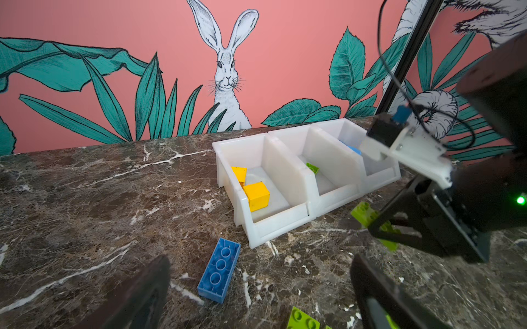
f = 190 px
The small blue brick at (215, 281) measures 3.4 centimeters across.
Of the small blue brick at (215, 281) and the lime green lego at (363, 213), the one farther from the camera is the lime green lego.
